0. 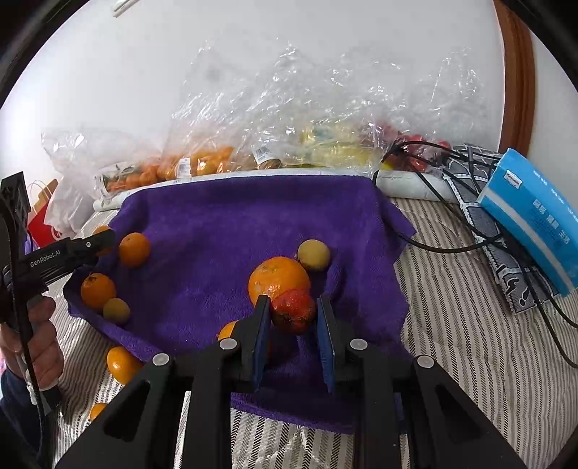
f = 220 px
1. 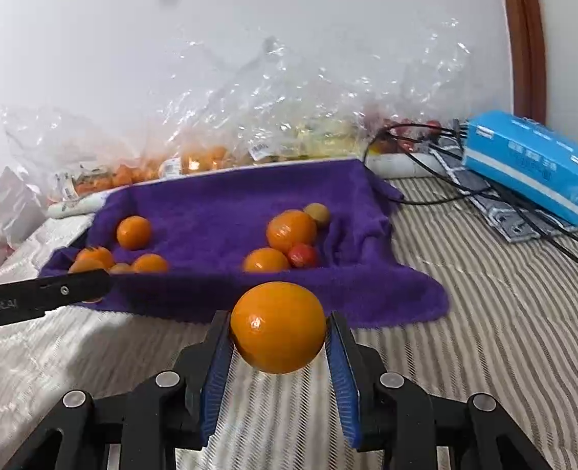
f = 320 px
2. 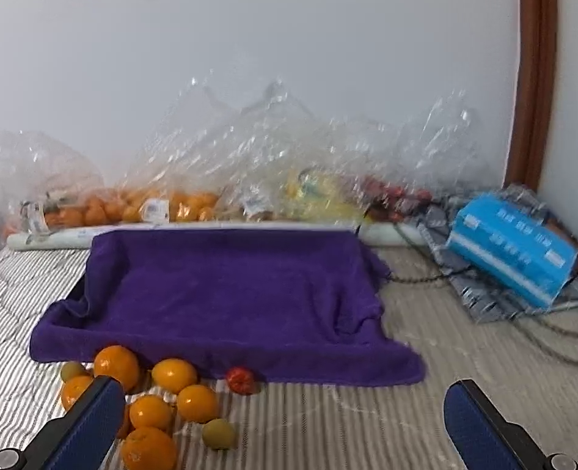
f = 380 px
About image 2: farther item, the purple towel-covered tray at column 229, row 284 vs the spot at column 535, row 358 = The purple towel-covered tray at column 229, row 284.
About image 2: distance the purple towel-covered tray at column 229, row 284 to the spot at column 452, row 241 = 28.0 cm.
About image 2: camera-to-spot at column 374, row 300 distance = 35.3 cm.
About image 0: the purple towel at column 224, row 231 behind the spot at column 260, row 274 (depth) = 8.6 cm.
